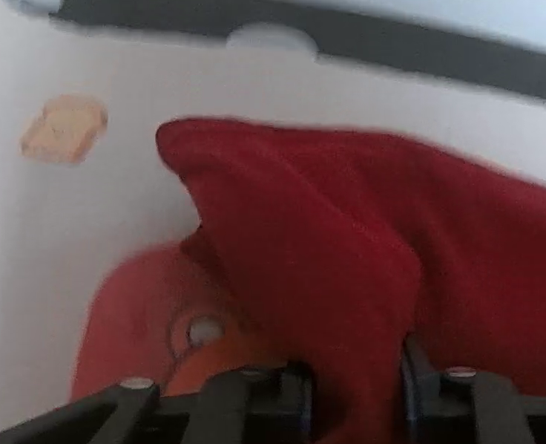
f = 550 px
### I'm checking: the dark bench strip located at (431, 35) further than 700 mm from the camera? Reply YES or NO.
NO.

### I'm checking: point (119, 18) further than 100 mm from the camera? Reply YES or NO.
YES.

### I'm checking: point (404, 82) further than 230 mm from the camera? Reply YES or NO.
YES.

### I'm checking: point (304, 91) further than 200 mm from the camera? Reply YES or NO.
YES.

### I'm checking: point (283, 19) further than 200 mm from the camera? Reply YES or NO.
YES.

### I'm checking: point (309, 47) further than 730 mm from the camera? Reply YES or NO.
NO.

